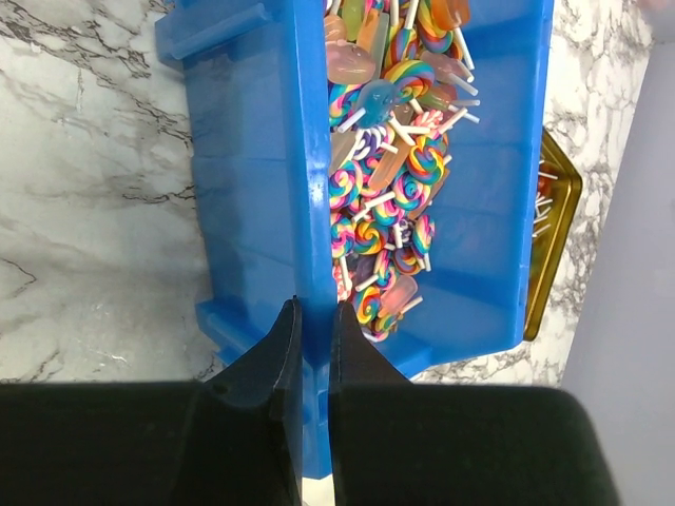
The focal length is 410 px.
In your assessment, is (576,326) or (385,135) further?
(576,326)

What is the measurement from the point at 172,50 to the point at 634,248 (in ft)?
2.294

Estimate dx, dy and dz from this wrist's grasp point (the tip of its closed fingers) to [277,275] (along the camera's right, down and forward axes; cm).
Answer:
(-1.7, -1.2, 0.8)

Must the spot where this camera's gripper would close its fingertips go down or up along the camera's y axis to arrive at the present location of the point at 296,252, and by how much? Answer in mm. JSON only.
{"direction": "up", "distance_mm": 21}

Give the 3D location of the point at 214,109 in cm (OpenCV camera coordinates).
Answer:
(-5.3, -6.3, 17.3)

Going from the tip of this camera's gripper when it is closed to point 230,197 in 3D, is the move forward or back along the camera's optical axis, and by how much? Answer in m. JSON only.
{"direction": "forward", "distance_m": 0.027}

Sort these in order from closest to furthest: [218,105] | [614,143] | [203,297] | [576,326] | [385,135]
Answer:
[218,105] → [385,135] → [203,297] → [614,143] → [576,326]

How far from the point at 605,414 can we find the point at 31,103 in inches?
30.58

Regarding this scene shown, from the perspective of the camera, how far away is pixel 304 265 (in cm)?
12.7

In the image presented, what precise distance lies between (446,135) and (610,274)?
564mm

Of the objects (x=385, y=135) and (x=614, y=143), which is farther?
(x=614, y=143)

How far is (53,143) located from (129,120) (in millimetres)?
32

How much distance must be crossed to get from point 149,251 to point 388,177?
0.410 ft

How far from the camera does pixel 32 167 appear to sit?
0.549 feet

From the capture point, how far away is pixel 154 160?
0.197m

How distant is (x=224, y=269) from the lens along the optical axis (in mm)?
205

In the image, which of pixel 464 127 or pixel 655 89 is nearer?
pixel 464 127

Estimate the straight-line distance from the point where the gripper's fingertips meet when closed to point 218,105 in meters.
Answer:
0.094

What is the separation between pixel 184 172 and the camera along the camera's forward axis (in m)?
0.208

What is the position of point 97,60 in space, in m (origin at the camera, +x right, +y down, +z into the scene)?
(-0.104, -0.084, 0.174)

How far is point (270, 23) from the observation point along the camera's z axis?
11.9 cm

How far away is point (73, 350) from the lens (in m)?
0.190

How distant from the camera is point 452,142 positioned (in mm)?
235

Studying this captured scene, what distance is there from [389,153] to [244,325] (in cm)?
10.9

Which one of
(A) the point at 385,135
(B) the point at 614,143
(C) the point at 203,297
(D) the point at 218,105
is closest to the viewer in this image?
(D) the point at 218,105

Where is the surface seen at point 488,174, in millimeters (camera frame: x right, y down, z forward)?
(82, -46, 227)

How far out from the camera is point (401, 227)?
0.241m
